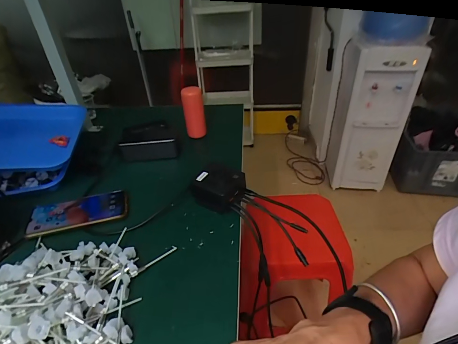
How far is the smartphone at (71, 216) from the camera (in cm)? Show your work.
Edge pixels: (27, 223), (127, 201)
True size across the line of sight ≈ 18.2 cm
Apparent size = √((127 − 27)² + (223 − 201)²) = 102 px
Focal length ≈ 280 px
Depth = focal length × true size ÷ apparent size = 280 × 18.2 ÷ 102 = 50.0 cm
